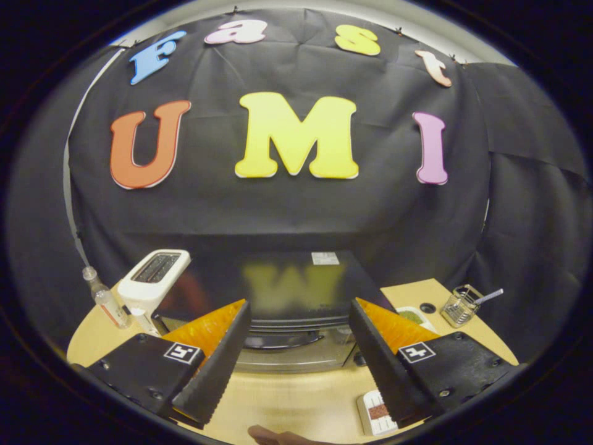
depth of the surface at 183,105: 47.2 cm
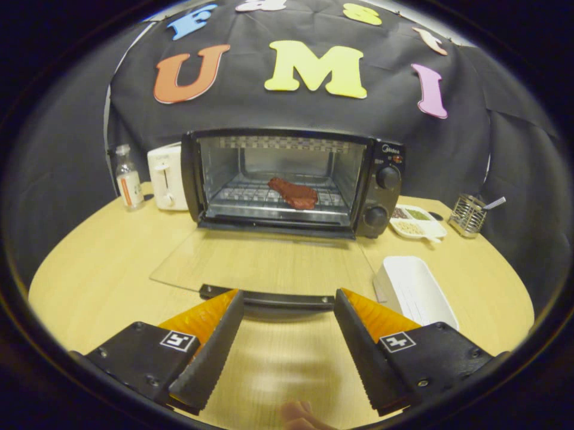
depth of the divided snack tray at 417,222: 36.6 cm
